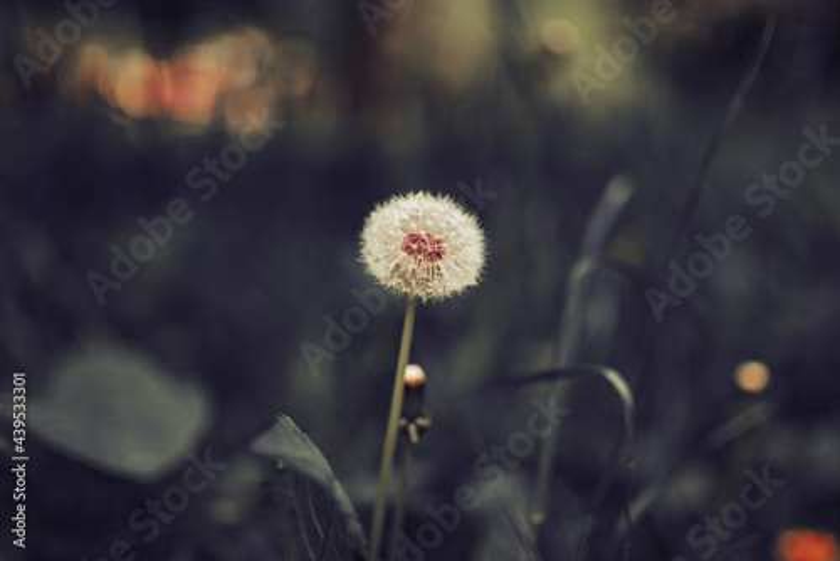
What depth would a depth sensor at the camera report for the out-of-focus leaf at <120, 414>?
In camera coordinates, the out-of-focus leaf at <120, 414> has a depth of 47.1 cm.

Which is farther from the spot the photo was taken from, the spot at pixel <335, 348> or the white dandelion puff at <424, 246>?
Of the spot at pixel <335, 348> and the white dandelion puff at <424, 246>, the one sitting further away is the spot at pixel <335, 348>.

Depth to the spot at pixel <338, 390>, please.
From where the picture was taken, the spot at pixel <338, 390> is about 54.7 cm away.

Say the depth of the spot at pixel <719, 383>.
From where the picture was taken, the spot at pixel <719, 383> is about 58.9 cm away.

